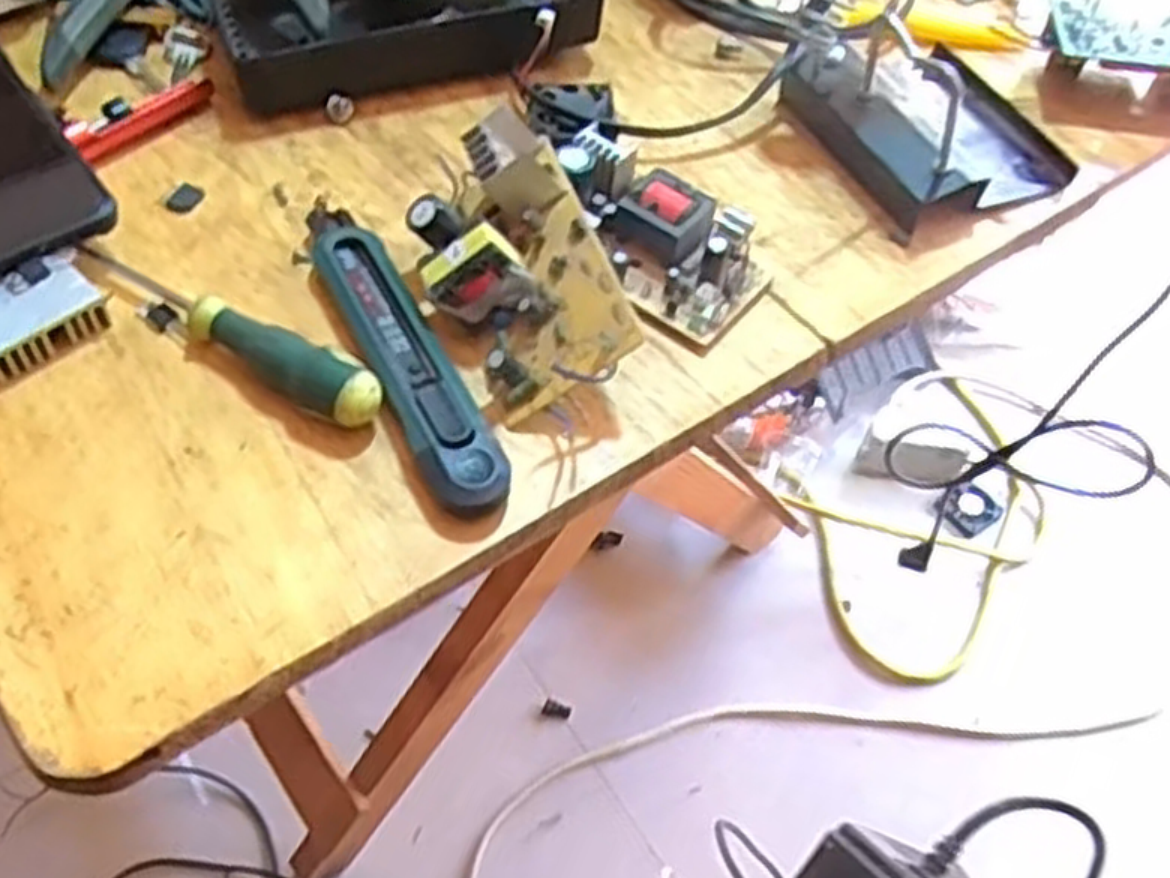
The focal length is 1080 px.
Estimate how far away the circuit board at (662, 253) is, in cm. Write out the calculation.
Edge pixels: (554, 149), (765, 288)
Physical span parallel to the image plane ≈ 10.7 cm
Apparent span = sqrt((765 - 554)^2 + (288 - 149)^2) = 253 px
Distance from the camera = focal length * physical span / apparent span = 1080 * 10.7 / 253 = 45.7 cm
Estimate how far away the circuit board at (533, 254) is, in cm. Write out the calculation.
Edge pixels: (464, 132), (601, 383)
Physical span parallel to the image plane ≈ 11.3 cm
Apparent span = sqrt((601 - 464)^2 + (383 - 132)^2) = 286 px
Distance from the camera = focal length * physical span / apparent span = 1080 * 11.3 / 286 = 42.7 cm
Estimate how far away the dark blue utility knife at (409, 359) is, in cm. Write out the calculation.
Edge pixels: (320, 200), (482, 515)
Physical span parallel to the image plane ≈ 13.9 cm
Apparent span = sqrt((482 - 320)^2 + (515 - 200)^2) = 354 px
Distance from the camera = focal length * physical span / apparent span = 1080 * 13.9 / 354 = 42.4 cm
